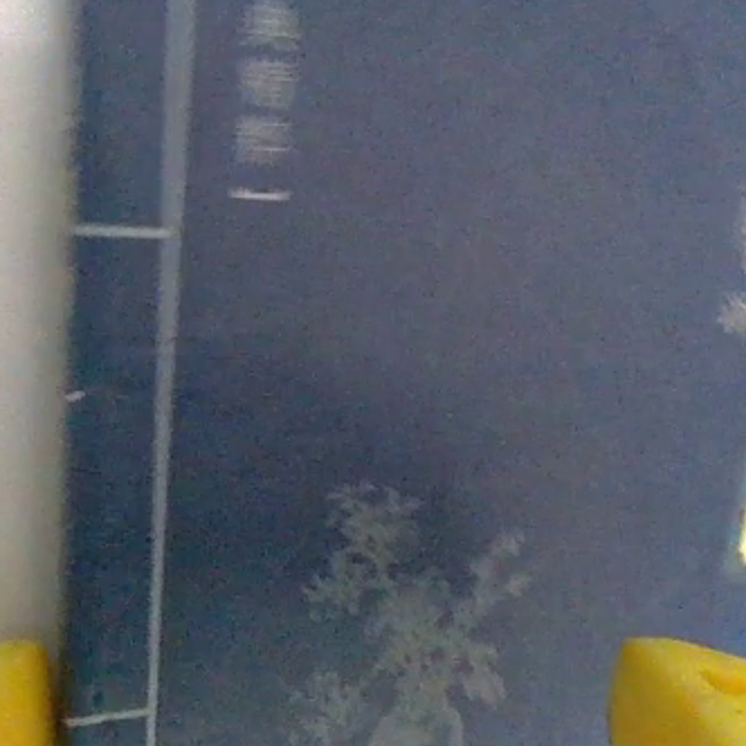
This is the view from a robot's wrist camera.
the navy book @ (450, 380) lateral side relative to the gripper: Right.
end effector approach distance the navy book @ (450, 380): 1.0 cm.
